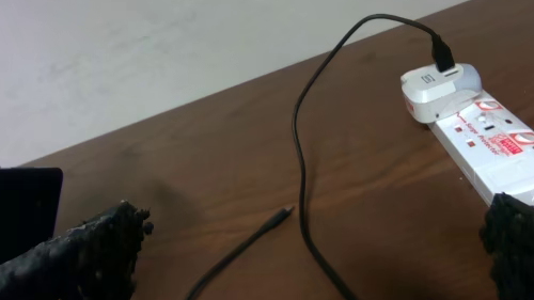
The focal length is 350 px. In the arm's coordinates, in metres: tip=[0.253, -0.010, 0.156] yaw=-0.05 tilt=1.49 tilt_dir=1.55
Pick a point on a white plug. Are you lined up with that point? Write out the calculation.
White plug: at (439, 92)
Going straight down, the gripper lands: below the image
Gap right in the image ≈ 0.093 m
Gap up in the image ≈ 0.230 m
Image right, in the arm's axes = (cos(yaw), sin(yaw)) = (cos(-0.05), sin(-0.05)) = (0.999, -0.050)
Image up, in the arm's axes = (-sin(yaw), cos(yaw)) = (0.050, 0.999)
Move = gap right · image right + gap up · image up = 0.093 · (0.999, -0.050) + 0.230 · (0.050, 0.999) = (0.104, 0.225) m
New position = tip + move = (0.253, -0.010) + (0.104, 0.225) = (0.357, 0.215) m
Distance to move = √(0.104² + 0.225²) = 0.248 m
Lined up (within 0.02 m)? 0.248 ≥ 0.02, so no
